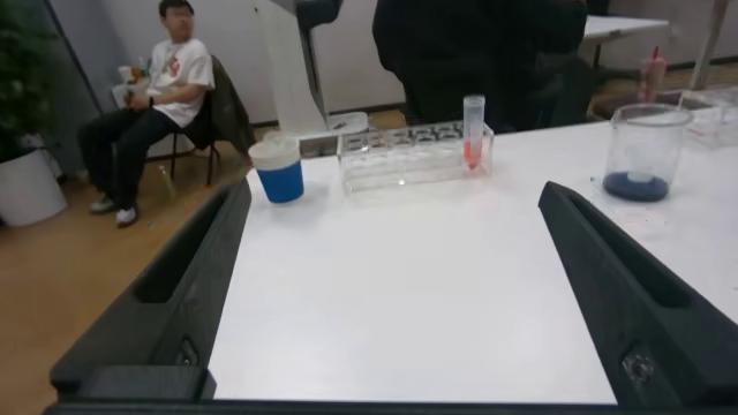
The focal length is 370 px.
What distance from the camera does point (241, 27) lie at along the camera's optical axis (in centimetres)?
312.9

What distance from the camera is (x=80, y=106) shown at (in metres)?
2.701

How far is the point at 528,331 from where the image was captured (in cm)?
32.9

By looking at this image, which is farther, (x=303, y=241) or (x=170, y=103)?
(x=170, y=103)

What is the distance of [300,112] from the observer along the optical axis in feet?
7.149

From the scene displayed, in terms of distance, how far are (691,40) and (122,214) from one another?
185.91 inches

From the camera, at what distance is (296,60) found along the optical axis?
2025 mm

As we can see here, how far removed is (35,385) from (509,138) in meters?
1.659

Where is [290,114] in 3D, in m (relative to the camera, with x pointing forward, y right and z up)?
(2.190, -0.427, 0.538)

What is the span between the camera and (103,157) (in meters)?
2.217

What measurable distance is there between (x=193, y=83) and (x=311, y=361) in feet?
7.671

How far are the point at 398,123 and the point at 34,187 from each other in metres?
2.583

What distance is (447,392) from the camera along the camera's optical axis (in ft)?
0.957

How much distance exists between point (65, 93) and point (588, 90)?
325.2 cm

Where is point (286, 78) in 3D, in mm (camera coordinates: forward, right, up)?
(2081, -425, 713)

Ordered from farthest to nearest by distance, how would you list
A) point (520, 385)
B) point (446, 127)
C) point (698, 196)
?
point (446, 127) → point (698, 196) → point (520, 385)

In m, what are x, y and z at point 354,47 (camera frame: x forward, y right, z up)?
(3.359, -0.072, 1.433)

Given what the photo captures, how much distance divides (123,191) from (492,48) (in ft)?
6.758

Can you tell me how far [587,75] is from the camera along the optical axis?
1.166 m

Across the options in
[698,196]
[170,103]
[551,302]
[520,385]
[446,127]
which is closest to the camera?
[520,385]

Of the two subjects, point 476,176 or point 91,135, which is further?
point 91,135

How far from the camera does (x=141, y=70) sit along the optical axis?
296.5 cm
